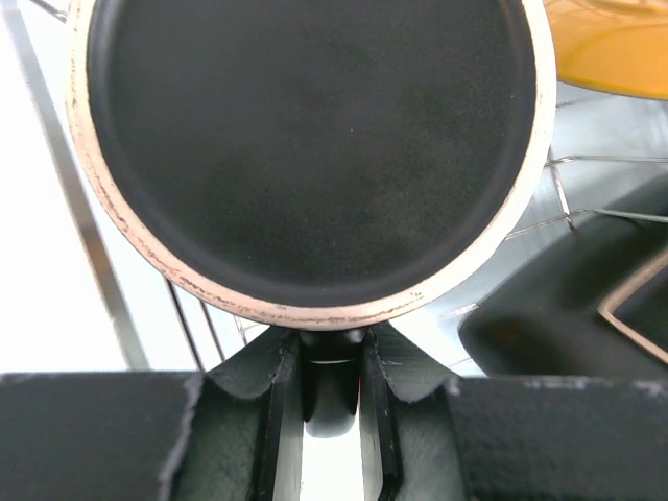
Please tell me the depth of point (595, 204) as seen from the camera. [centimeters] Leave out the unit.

25.6

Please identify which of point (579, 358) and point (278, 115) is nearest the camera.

point (278, 115)

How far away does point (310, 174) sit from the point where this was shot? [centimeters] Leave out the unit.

8.8

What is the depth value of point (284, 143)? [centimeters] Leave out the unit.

8.7

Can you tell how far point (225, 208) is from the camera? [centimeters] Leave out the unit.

8.7

